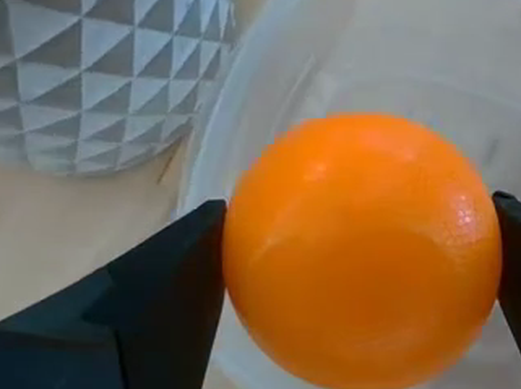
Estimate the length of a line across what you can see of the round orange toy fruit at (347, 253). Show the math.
Physical size ~ 4.6 cm
Edge pixels: (223, 253), (500, 253)
Apparent size = 500 - 223 = 277 px
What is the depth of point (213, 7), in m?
0.177
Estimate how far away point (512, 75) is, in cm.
22.9
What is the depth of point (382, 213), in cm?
8.0
